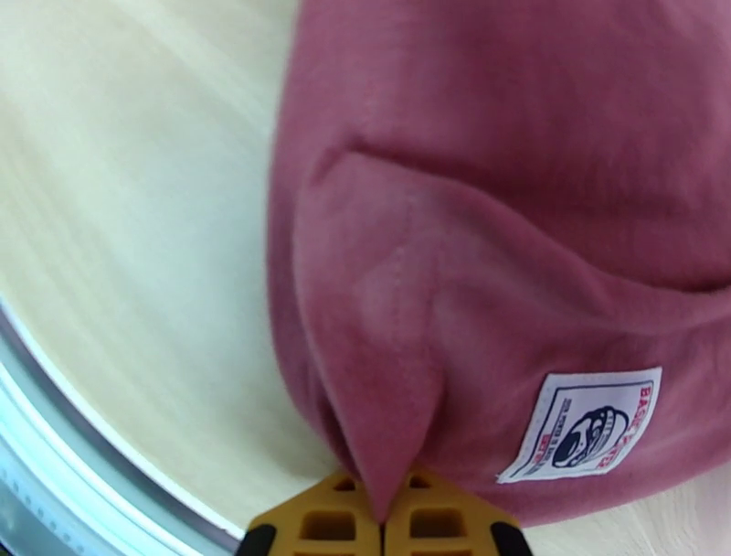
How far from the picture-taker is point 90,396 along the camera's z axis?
3.37 inches

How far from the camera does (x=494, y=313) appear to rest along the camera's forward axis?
0.074m

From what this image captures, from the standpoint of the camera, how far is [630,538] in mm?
122

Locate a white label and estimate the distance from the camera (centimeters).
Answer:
[584,425], 8.4 centimeters

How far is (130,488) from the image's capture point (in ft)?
0.330

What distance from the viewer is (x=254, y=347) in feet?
0.260

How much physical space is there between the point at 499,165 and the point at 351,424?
0.059 m

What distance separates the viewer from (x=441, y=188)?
0.216ft

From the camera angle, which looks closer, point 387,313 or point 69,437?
point 387,313

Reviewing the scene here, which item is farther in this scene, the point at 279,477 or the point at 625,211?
the point at 279,477

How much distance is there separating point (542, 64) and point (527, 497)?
0.371 feet

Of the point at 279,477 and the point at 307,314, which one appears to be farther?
the point at 279,477

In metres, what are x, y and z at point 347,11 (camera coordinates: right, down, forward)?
(-0.005, -0.051, 0.056)

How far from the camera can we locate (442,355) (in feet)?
0.254

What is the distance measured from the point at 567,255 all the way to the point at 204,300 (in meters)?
0.075

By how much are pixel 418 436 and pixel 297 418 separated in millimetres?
29

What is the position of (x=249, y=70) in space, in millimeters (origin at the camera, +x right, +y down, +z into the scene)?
(-24, -40, 60)

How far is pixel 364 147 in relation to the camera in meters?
0.065
